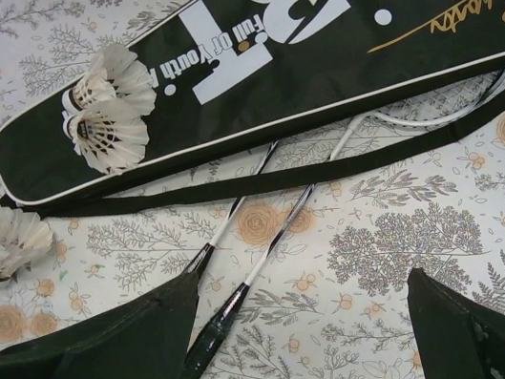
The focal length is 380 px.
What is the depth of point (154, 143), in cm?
36.4
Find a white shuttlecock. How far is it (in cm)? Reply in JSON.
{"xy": [109, 135], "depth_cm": 36.6}
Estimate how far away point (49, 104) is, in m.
0.382
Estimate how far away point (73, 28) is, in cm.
40.3
